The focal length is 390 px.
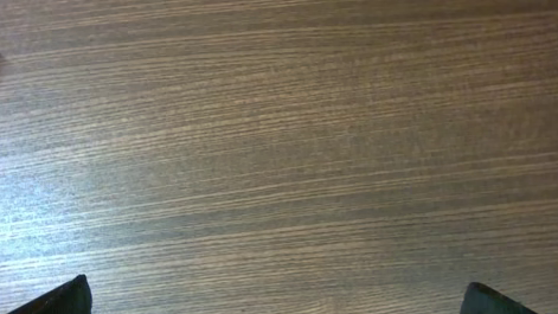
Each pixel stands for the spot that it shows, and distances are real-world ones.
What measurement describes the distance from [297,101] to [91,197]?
0.14m

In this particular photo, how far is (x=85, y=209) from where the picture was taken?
23.8cm

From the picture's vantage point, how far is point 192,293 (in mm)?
231

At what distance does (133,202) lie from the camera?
0.779ft

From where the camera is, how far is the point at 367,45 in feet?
0.81

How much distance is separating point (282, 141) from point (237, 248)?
0.07 m

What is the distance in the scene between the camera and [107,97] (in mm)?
245

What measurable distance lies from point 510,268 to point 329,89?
0.15 m

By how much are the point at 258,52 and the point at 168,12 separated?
0.07 m

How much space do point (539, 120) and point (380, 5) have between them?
4.83 inches

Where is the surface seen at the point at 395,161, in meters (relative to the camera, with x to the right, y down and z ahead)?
(0.071, 0.003, 0.237)

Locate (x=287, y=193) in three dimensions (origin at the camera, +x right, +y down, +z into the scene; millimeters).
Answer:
(5, 23, 236)

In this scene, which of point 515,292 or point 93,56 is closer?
point 515,292

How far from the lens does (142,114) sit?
243 millimetres

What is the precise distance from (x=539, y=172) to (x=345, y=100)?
12.7 cm

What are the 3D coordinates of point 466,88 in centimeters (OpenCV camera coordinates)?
(11.8, -4.3, 24.2)

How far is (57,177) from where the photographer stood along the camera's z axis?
0.788 feet

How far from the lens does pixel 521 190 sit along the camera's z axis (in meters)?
0.23

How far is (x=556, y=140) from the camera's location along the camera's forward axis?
23.7 cm
